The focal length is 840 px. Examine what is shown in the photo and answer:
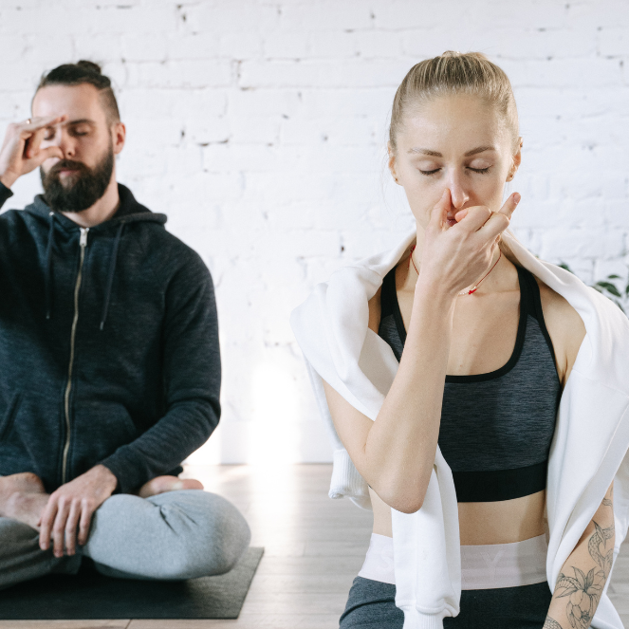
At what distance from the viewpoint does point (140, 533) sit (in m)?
1.82

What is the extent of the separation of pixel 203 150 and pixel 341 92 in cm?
56

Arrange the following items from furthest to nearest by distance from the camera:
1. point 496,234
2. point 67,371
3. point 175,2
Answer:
point 175,2 → point 67,371 → point 496,234

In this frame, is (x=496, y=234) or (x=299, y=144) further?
(x=299, y=144)

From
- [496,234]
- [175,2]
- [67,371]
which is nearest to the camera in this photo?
[496,234]

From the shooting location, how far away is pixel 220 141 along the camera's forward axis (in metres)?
3.13

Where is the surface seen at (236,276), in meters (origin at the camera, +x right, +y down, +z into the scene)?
(-0.30, -0.15, 3.18)

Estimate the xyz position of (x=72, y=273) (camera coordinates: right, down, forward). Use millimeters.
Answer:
(-589, -100, 2025)

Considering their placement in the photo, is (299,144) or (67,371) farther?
(299,144)

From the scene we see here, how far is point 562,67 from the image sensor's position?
10.1 ft

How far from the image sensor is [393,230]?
3.14m

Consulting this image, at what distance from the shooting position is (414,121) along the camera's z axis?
1.12m

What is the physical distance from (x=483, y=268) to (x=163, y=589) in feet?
3.88

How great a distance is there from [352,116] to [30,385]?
1.67 meters

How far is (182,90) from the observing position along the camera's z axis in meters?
3.11

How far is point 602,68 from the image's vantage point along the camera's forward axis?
3.09m

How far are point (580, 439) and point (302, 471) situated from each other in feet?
6.74

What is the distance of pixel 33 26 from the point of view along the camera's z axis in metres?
3.09

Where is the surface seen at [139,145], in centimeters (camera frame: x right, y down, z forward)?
(-66, -64, 313)

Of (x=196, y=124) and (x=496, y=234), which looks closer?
(x=496, y=234)

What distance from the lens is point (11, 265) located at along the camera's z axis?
2.03 meters

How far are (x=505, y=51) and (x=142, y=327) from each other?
72.4 inches

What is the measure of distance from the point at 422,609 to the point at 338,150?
7.59 feet
